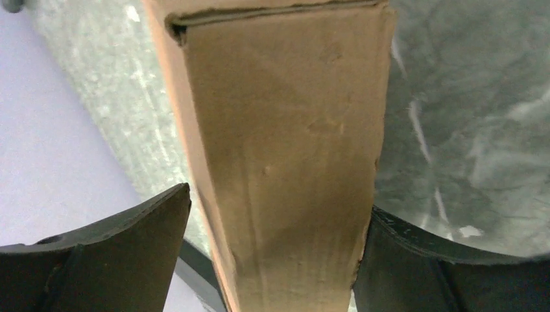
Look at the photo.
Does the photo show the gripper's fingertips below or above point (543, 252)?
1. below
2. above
2
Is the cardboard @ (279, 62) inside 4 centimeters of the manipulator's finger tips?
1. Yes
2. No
2
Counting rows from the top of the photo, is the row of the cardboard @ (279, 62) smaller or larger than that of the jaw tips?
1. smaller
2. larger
1
